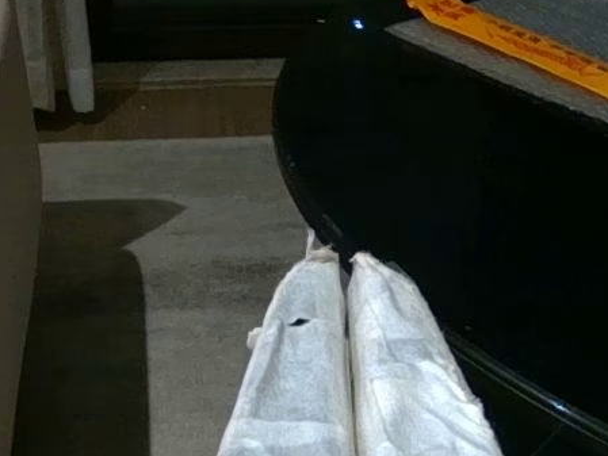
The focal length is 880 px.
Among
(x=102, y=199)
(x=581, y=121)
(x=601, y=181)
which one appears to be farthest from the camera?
(x=102, y=199)

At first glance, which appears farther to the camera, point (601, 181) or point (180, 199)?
point (180, 199)

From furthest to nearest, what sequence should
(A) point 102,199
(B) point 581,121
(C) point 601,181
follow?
(A) point 102,199 → (B) point 581,121 → (C) point 601,181

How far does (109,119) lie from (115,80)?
0.546ft

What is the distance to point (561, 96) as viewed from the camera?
0.779m

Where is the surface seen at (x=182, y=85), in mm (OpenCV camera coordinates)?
(-248, -276, 1773)

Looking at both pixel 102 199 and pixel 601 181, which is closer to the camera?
pixel 601 181

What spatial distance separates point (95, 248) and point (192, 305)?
0.202 meters

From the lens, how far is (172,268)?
1265 mm

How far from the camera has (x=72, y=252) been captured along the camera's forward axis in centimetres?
128.9

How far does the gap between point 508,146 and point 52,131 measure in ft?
3.583

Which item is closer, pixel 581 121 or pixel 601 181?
pixel 601 181

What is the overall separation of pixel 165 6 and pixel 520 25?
3.413ft

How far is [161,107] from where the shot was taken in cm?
169.1

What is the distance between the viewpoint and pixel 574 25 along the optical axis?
922mm

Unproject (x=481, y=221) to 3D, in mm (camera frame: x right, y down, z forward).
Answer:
(119, -2, 611)

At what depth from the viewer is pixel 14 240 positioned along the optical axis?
0.828 m

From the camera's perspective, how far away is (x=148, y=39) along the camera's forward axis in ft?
6.000

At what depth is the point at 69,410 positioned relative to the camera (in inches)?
40.06

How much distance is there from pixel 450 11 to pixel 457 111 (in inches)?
7.29

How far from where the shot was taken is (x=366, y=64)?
32.50 inches

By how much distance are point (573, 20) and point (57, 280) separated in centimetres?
74.8

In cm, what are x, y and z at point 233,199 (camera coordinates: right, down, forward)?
(-12.0, -4.2, 143.7)
